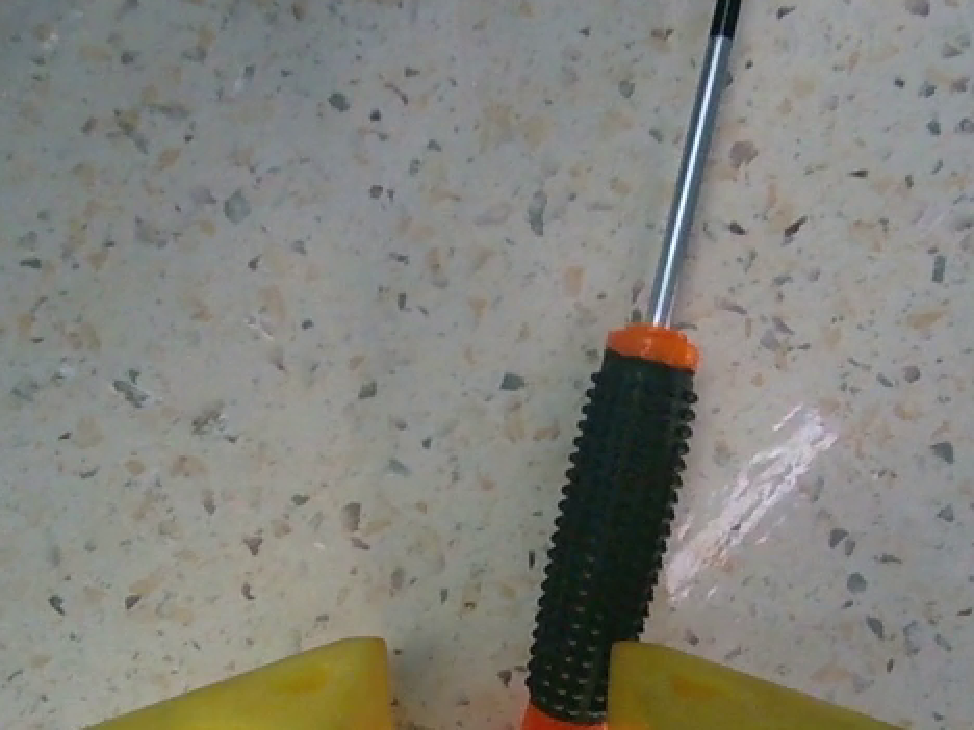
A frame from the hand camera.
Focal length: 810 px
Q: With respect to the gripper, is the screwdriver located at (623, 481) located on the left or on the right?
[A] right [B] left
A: [A]
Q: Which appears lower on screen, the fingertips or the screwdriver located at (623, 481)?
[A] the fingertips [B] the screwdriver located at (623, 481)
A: [A]
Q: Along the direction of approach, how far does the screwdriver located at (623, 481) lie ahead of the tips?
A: 0.011 metres
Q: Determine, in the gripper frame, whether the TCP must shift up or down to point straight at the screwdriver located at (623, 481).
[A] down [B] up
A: [B]
